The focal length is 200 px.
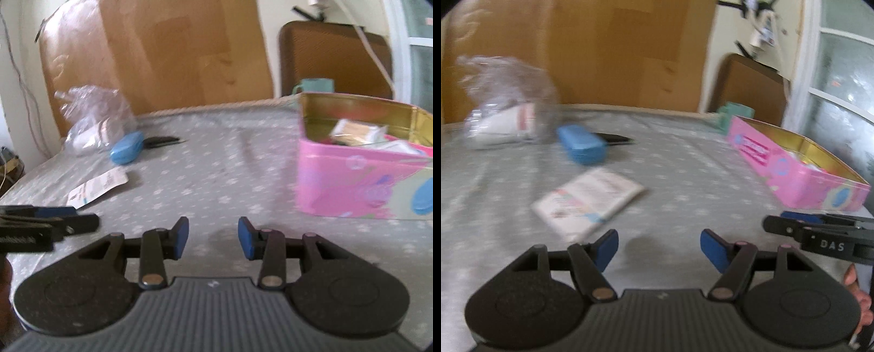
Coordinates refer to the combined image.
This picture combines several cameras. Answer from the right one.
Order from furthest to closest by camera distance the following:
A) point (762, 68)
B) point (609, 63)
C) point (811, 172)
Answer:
1. point (762, 68)
2. point (609, 63)
3. point (811, 172)

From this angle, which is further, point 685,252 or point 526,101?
point 526,101

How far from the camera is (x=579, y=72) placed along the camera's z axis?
0.39 m

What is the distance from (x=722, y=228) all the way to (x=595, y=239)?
0.13 meters

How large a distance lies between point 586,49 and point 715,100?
38.2 centimetres

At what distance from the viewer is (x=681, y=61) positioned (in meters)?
0.46

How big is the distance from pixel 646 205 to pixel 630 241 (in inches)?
2.28

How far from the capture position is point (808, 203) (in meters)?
0.27

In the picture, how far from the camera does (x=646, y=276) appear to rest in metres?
0.15

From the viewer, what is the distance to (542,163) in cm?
26.9

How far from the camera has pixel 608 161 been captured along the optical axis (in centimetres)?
30.7

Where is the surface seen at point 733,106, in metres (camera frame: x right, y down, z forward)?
(0.204, -0.222, 0.522)

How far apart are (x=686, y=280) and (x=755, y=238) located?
101 millimetres

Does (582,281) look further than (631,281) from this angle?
No

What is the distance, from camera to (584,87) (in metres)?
0.41

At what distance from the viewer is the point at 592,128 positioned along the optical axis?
0.44 meters

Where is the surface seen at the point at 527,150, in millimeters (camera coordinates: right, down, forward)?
(-245, -62, 301)

